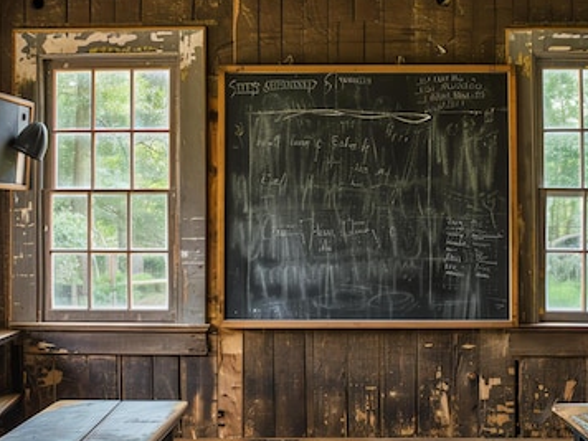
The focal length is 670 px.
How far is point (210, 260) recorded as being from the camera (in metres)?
3.87

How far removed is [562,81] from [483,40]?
1.69ft

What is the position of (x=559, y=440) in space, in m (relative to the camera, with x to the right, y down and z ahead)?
(1.51, 1.25, 3.67)

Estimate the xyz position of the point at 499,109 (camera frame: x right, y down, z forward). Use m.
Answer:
(1.16, -0.63, 3.71)

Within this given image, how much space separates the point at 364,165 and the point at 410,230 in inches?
17.7

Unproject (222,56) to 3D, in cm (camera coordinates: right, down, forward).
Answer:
(-41, -94, 389)

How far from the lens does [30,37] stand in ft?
13.0

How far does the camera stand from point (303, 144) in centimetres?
381

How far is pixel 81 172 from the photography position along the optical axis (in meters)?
3.97

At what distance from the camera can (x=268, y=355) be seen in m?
3.83

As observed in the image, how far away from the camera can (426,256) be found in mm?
3726

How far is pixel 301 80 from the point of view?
3819mm

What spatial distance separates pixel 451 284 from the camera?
371 centimetres

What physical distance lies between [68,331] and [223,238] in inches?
40.9

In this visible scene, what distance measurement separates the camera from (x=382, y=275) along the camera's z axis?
375 cm

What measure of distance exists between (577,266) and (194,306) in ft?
7.21

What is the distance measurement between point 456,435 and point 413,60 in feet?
7.07

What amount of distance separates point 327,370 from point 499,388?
99 centimetres
